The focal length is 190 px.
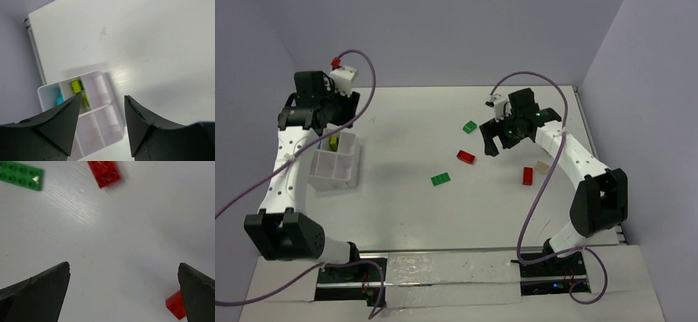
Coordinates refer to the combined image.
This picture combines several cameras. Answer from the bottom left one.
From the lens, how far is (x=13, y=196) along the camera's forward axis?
12.38 inches

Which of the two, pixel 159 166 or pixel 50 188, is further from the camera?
pixel 50 188

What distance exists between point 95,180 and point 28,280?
0.199 meters

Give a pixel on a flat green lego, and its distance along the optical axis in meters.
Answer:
(20, 174), 0.293 meters

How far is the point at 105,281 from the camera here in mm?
313

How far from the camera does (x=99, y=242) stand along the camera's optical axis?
0.976ft

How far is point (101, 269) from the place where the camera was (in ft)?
1.014

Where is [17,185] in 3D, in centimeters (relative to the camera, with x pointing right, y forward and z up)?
(-13.2, 29.8, 8.2)

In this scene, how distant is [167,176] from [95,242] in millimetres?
142

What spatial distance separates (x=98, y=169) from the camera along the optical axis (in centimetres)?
25.1

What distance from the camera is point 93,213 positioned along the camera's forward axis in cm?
28.9

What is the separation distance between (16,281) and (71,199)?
183 mm

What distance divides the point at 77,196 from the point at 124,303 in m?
0.185

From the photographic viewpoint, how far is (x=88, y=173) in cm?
27.5

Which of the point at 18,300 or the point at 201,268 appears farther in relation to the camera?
the point at 201,268

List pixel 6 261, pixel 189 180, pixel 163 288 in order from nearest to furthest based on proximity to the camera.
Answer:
pixel 189 180
pixel 163 288
pixel 6 261

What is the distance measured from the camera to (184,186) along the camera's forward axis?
0.247 metres

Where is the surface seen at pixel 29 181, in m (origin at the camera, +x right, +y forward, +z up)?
(-0.110, 0.289, 0.087)
